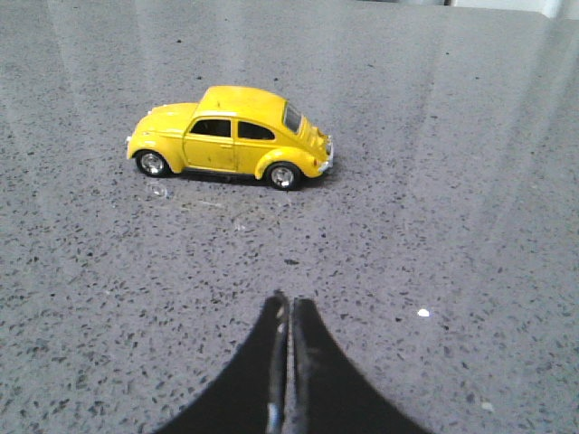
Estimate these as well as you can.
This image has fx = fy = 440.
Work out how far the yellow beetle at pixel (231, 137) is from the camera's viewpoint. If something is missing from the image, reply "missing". 22.2 centimeters
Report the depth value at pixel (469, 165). 26.3 centimeters
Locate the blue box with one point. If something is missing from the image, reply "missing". missing
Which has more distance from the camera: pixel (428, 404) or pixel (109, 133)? pixel (109, 133)
